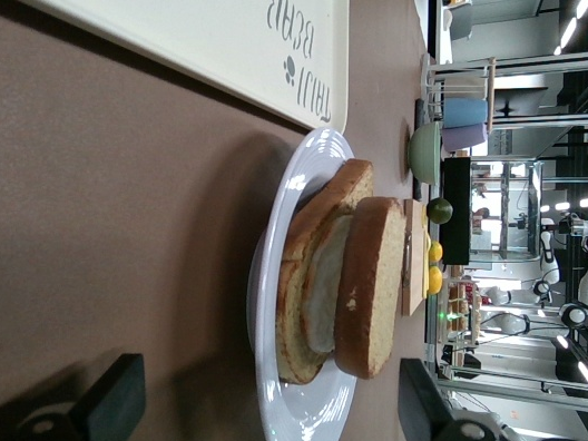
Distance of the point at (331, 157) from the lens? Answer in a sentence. The range from the camera to the point at (331, 157) is 28.6 centimeters.
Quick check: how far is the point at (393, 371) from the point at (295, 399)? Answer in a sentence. The straight-line distance between the point at (393, 371) and the point at (295, 399) is 55.7 centimeters.
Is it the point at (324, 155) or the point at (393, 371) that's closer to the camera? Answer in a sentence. Between the point at (324, 155) and the point at (393, 371), the one more in the foreground is the point at (324, 155).
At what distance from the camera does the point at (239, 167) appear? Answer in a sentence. In this image, the depth of the point at (239, 167) is roughly 23.6 centimeters.
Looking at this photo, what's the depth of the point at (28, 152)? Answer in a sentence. Measured from the camera, the point at (28, 152) is 12.2 centimeters away.
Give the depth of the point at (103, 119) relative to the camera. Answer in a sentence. The distance from the camera to the point at (103, 119) is 14.7 centimeters.
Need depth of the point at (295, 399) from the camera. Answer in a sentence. The point at (295, 399) appears at a camera distance of 26.5 centimeters.
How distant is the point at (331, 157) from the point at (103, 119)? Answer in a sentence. Measured point to point, the point at (103, 119) and the point at (331, 157) are 16.5 centimeters apart.
